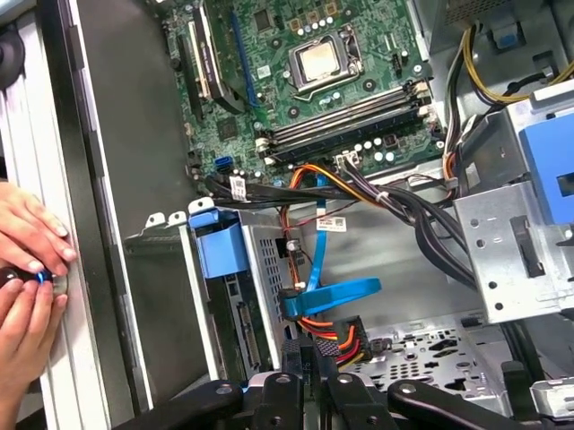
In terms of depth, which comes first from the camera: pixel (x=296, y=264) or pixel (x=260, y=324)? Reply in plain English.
When pixel (x=296, y=264) and pixel (x=260, y=324) are compared by distance to the camera, the closer is pixel (x=260, y=324).

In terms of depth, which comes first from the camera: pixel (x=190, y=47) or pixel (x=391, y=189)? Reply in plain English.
When pixel (x=190, y=47) and pixel (x=391, y=189) are compared by distance to the camera, the closer is pixel (x=391, y=189).

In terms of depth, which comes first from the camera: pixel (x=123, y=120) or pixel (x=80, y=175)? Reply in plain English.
When pixel (x=123, y=120) and pixel (x=80, y=175) are compared by distance to the camera, the closer is pixel (x=80, y=175).

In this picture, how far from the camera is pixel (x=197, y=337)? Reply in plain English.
The range from the camera to pixel (x=197, y=337) is 30.9 cm.

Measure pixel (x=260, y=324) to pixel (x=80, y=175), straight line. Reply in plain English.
Measured in 3D, the distance from pixel (x=260, y=324) to pixel (x=80, y=175) is 14.9 cm.

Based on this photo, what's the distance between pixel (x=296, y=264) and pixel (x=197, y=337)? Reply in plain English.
Going straight from pixel (x=296, y=264) to pixel (x=197, y=337) covers 11.0 cm.

